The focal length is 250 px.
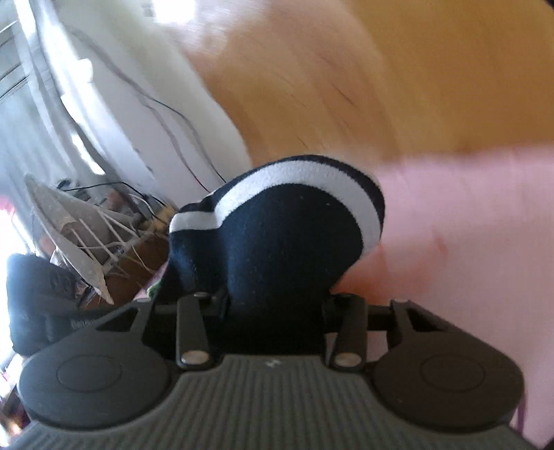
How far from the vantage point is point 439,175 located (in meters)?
0.256

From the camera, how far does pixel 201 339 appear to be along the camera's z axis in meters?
0.067

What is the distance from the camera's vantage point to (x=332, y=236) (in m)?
0.100

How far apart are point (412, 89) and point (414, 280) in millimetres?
261

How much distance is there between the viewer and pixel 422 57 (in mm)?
222

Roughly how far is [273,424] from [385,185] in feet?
1.057

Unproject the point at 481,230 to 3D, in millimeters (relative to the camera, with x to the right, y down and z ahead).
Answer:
(181, -5, 165)

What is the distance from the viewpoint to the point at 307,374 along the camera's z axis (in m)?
0.053

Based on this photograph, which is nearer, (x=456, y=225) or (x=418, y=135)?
(x=456, y=225)

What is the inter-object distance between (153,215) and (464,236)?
822 millimetres

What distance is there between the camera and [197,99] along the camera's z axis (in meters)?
0.544

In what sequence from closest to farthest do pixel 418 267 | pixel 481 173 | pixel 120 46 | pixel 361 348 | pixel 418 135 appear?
pixel 361 348 → pixel 418 267 → pixel 481 173 → pixel 418 135 → pixel 120 46

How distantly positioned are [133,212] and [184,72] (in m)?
0.559

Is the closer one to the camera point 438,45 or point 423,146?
point 438,45

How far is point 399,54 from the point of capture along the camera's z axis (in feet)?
0.789

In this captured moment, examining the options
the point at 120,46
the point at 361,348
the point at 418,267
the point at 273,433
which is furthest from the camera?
the point at 120,46

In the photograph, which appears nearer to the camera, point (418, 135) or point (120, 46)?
point (418, 135)

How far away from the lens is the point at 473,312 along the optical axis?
0.124 meters

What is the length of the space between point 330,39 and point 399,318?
1.227 feet

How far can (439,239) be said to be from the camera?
189mm

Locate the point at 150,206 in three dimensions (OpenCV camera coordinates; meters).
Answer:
(-0.398, -0.099, 0.780)

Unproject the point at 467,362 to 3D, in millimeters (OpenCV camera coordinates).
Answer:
(52, 33, 47)

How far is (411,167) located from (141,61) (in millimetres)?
714
